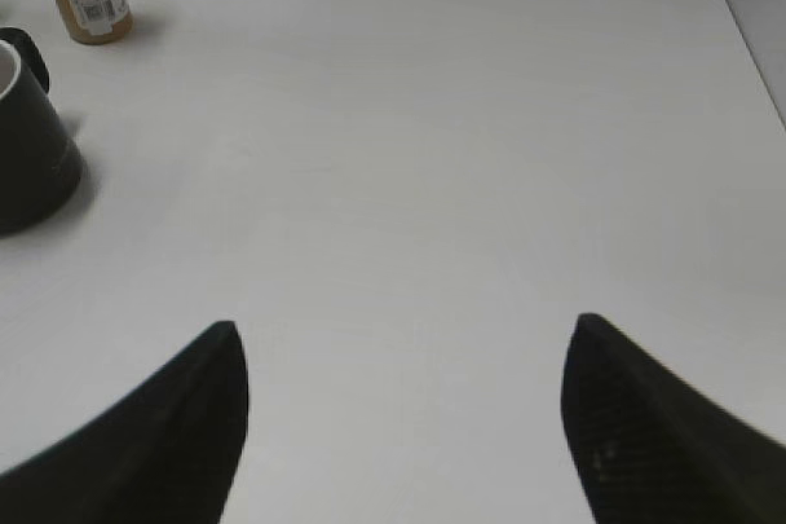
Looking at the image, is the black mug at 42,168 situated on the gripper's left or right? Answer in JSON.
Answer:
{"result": "left"}
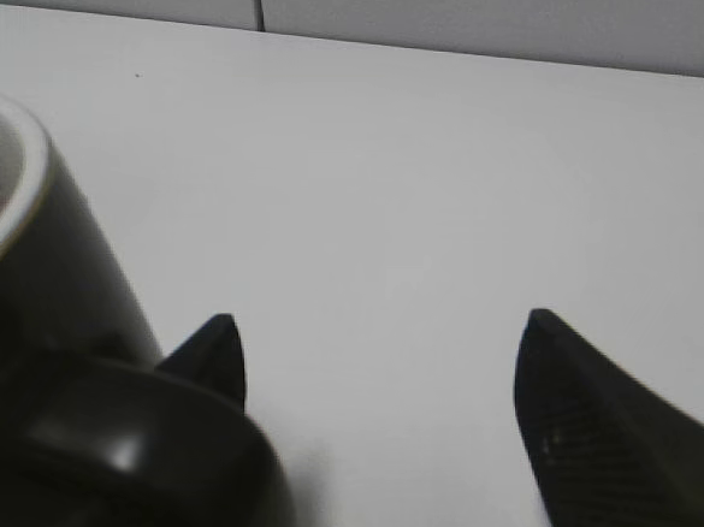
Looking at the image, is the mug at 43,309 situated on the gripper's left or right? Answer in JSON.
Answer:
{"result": "left"}
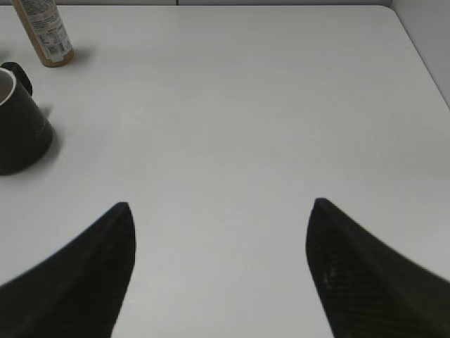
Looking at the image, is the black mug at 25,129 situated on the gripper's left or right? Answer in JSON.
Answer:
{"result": "left"}
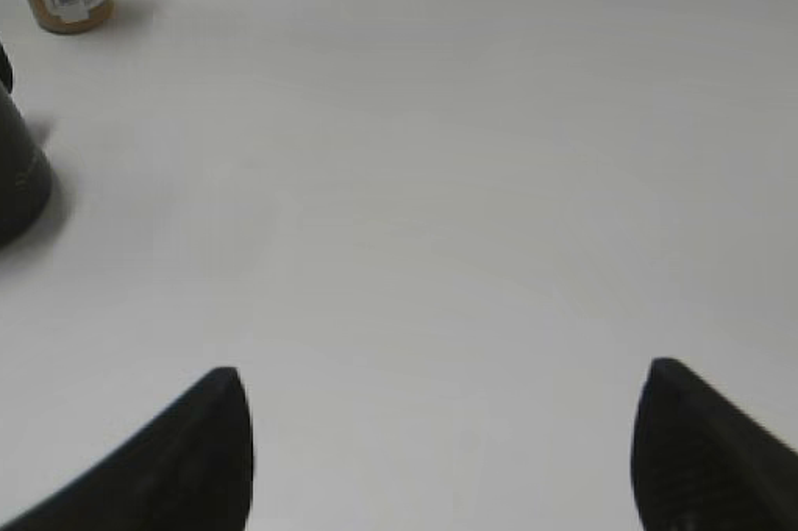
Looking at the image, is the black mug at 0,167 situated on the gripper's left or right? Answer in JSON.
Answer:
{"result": "left"}
